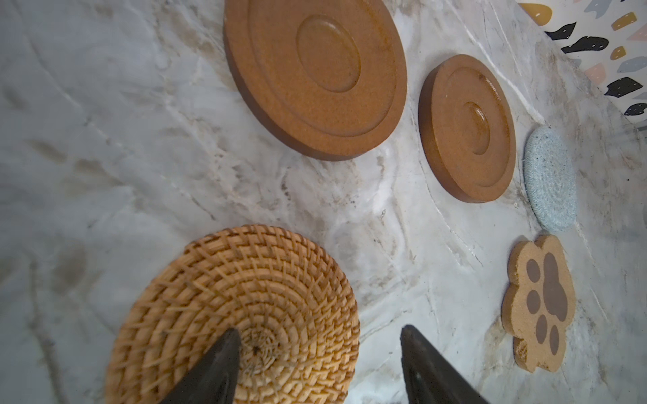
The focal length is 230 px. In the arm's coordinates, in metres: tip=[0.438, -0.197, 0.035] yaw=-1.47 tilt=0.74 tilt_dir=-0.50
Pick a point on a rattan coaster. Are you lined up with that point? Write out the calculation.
Rattan coaster: at (254, 279)
Spot straight below the gripper: (304, 325)
Error right in the image ≈ -0.025 m
Error up in the image ≈ 0.023 m
Image right, in the arm's axes = (cos(yaw), sin(yaw)) = (cos(-1.47), sin(-1.47)) = (0.101, -0.995)
Image up, in the arm's axes = (-sin(yaw), cos(yaw)) = (0.995, 0.101)
Move = error right × image right + error up × image up = -0.025 × (0.101, -0.995) + 0.023 × (0.995, 0.101) = (0.020, 0.027) m
Goal = tip + move = (0.438, -0.197) + (0.020, 0.027) = (0.458, -0.170) m
Length of the move = √(0.020² + 0.027²) = 0.034 m
Lined up (within 0.02 m)? 0.034 ≥ 0.02, so no
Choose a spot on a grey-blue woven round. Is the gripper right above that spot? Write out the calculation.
Grey-blue woven round: at (549, 173)
Spot straight below the gripper: (304, 325)
Error right in the image ≈ 0.271 m
Error up in the image ≈ 0.102 m
Image right, in the arm's axes = (cos(yaw), sin(yaw)) = (cos(-1.47), sin(-1.47)) = (0.101, -0.995)
Image up, in the arm's axes = (-sin(yaw), cos(yaw)) = (0.995, 0.101)
Move = error right × image right + error up × image up = 0.271 × (0.101, -0.995) + 0.102 × (0.995, 0.101) = (0.129, -0.259) m
Goal = tip + move = (0.438, -0.197) + (0.129, -0.259) = (0.567, -0.456) m
Length of the move = √(0.129² + (-0.259)²) = 0.289 m
Lined up (within 0.02 m)? 0.289 ≥ 0.02, so no
